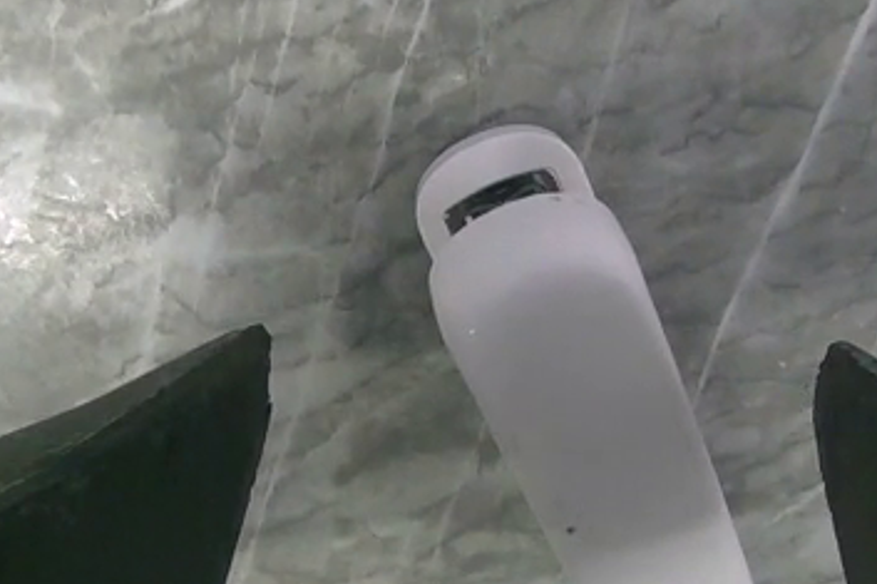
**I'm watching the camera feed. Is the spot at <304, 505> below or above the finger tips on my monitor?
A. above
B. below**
B.

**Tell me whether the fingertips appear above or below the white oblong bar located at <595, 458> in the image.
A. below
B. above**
B.

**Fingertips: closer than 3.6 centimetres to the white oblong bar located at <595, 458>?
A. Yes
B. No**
A.

